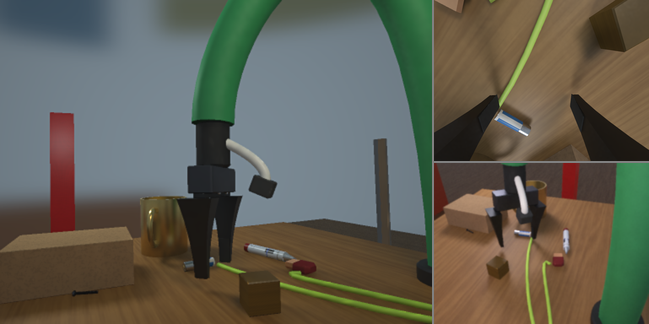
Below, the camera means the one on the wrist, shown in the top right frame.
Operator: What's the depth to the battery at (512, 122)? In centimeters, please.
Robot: 13.1 cm
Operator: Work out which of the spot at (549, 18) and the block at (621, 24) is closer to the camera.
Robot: the block at (621, 24)
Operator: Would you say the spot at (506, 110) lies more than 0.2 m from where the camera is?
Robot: no
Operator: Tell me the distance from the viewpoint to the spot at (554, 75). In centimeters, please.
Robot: 12.3 cm
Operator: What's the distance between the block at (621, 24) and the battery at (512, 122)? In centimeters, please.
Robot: 14.7 cm
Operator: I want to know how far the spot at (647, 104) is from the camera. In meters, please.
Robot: 0.146 m
